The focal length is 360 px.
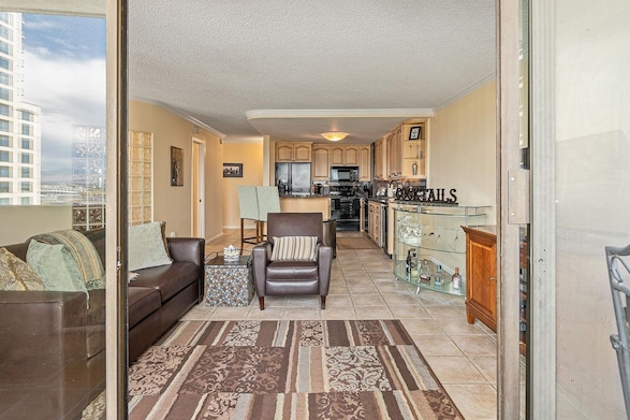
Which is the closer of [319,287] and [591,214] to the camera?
[591,214]

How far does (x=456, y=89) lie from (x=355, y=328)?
3241mm

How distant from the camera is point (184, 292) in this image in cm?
340

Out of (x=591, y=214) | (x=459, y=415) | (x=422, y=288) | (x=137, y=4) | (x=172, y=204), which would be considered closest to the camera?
(x=591, y=214)

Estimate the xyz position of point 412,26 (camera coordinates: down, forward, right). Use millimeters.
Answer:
(-1410, 2767, 749)

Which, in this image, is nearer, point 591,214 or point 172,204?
point 591,214

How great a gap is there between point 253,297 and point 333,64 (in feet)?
8.72

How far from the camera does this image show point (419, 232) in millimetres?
4017

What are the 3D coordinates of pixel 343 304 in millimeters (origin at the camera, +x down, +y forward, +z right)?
(1016, 3851, 310)

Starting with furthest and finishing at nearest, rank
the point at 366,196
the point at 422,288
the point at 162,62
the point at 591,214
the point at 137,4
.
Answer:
the point at 366,196 → the point at 422,288 → the point at 162,62 → the point at 137,4 → the point at 591,214

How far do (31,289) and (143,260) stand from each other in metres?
1.91

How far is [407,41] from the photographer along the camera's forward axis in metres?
3.06

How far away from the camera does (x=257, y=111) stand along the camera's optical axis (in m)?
5.86

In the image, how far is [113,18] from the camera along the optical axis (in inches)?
44.7

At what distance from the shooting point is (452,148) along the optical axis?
5.06 metres

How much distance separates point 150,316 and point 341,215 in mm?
6967

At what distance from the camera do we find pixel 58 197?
1.40 meters

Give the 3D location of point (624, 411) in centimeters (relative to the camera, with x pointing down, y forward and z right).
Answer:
(56, 100, 86)

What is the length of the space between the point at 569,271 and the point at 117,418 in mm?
1471

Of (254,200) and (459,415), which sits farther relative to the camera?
(254,200)

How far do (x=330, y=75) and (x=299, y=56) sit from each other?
2.18 feet

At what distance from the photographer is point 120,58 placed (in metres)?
1.15

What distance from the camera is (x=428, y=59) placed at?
3.50m
